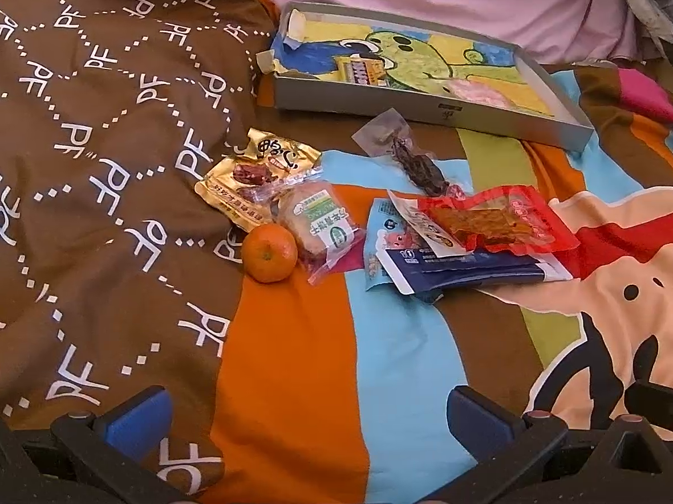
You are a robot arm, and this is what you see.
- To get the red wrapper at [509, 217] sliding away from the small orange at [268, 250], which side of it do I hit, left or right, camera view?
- left
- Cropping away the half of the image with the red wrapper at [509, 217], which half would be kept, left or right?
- left
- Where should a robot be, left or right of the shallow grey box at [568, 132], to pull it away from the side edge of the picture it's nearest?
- left
